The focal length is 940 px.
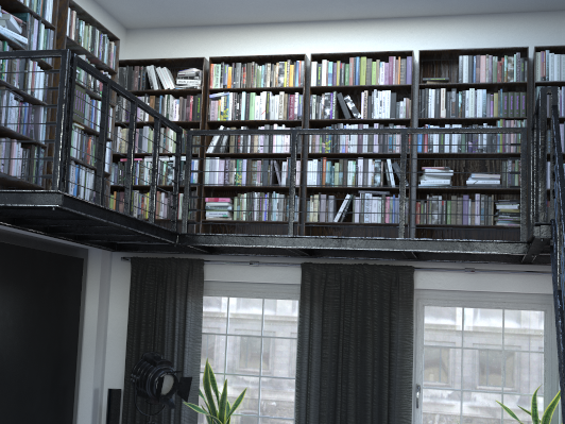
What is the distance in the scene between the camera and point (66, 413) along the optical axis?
7.85 m

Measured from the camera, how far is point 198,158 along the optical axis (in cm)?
747

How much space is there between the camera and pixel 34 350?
23.8 ft

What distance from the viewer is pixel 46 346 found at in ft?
24.4

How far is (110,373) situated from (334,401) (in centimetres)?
202

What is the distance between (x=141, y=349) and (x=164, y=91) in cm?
228

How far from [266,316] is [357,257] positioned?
987mm

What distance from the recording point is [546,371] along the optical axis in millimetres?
7738

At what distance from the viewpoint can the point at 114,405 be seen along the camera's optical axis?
8.05 m

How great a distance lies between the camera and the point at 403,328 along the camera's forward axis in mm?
7769

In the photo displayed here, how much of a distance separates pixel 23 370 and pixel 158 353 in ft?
3.57

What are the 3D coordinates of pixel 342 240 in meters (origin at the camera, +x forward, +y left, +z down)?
(7.15, -0.45, 0.22)

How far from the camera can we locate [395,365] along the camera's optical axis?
779 centimetres

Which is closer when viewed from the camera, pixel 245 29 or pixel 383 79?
pixel 383 79

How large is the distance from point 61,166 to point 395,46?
386 cm

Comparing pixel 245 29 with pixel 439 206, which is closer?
pixel 439 206

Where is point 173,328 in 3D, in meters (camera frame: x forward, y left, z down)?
(8.16, 0.95, 1.02)

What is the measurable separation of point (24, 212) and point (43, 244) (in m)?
1.44

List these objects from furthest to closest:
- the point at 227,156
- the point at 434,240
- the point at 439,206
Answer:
the point at 227,156
the point at 439,206
the point at 434,240

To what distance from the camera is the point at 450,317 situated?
7.97m

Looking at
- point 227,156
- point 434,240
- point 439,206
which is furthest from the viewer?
point 227,156

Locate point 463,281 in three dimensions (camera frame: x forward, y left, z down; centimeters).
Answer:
(784, -147, 56)

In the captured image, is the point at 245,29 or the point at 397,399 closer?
the point at 397,399
